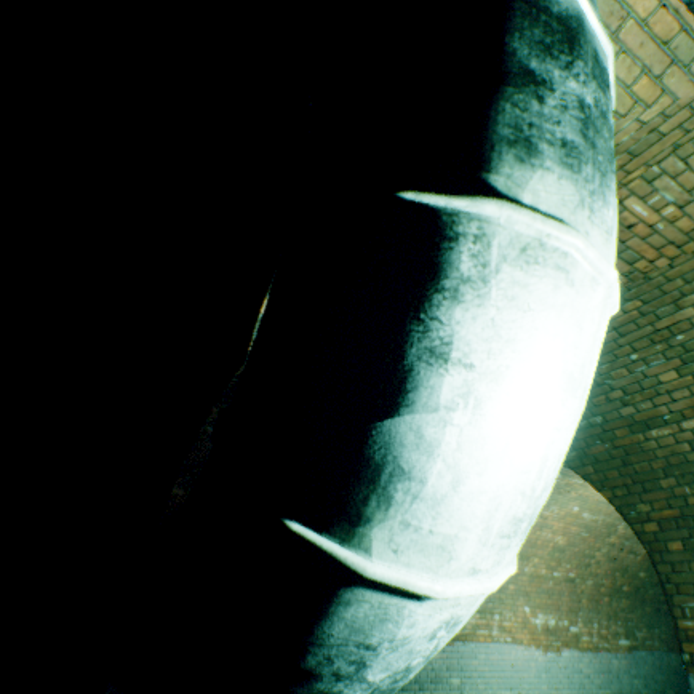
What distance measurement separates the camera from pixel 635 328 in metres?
3.84

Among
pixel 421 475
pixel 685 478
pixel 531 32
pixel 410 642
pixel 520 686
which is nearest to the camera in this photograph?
pixel 421 475

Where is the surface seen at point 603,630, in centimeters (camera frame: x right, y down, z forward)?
(538, 589, 962)

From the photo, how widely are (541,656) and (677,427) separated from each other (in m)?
6.89

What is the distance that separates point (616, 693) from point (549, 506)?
4622 mm

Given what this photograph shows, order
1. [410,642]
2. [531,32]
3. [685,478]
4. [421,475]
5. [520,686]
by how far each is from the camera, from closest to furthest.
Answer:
1. [421,475]
2. [410,642]
3. [531,32]
4. [685,478]
5. [520,686]

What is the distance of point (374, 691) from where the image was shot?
84 centimetres

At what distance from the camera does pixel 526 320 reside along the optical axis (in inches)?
27.9

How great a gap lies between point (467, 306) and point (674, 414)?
4.28m

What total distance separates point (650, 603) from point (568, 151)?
43.4 ft

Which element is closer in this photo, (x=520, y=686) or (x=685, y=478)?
(x=685, y=478)

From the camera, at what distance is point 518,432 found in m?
0.71

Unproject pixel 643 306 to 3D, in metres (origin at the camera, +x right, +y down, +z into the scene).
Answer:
(2.22, -0.29, 3.68)

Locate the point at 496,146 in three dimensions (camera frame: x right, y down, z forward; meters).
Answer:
(0.22, -0.28, 0.75)

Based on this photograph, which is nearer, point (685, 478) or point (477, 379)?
point (477, 379)

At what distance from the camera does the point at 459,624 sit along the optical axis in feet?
2.72

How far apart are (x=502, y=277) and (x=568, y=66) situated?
0.40 meters

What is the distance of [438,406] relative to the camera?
685mm

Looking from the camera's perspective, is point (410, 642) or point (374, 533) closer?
point (374, 533)

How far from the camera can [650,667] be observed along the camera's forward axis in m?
9.92

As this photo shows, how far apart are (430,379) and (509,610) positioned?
972cm

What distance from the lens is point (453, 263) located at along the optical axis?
0.71 metres

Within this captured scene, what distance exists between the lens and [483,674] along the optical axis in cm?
795
